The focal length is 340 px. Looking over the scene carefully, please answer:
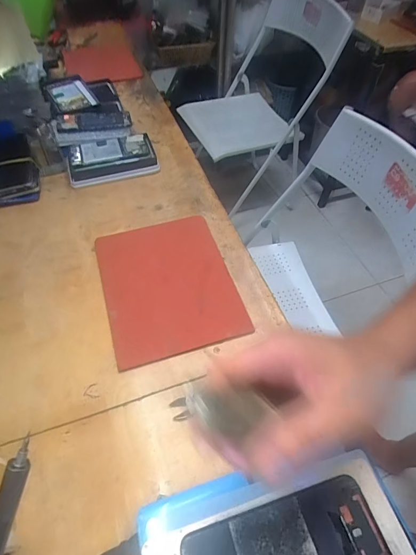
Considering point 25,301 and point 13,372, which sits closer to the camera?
point 13,372

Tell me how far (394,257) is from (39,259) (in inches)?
51.83

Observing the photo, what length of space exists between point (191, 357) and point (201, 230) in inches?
9.30

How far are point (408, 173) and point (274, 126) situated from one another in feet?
2.473

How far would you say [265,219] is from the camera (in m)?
0.904

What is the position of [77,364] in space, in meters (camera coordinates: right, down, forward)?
(-0.179, 0.120, 0.460)

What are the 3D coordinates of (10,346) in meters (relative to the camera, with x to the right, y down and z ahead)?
(-0.276, 0.097, 0.469)

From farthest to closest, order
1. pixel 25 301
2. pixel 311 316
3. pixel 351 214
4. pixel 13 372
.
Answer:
pixel 351 214
pixel 311 316
pixel 25 301
pixel 13 372

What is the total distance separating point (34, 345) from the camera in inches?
18.63

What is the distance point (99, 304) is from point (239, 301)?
215 millimetres

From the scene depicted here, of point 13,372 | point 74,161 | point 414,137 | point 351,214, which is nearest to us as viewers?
point 13,372

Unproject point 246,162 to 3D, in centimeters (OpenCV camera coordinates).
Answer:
(18.9, -56.9, 166.0)

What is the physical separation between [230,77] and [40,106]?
1.262m

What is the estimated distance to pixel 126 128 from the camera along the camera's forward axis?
2.394ft

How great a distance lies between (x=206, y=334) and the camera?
491 mm

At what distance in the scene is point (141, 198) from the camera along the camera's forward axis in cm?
65.0

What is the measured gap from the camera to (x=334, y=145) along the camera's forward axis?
0.696 meters

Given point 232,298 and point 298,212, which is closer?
point 232,298

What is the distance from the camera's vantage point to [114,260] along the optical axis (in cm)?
54.7

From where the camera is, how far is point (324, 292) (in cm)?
134.6

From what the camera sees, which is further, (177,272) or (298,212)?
(298,212)

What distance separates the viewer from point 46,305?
51.2cm

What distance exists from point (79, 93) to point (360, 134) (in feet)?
2.056
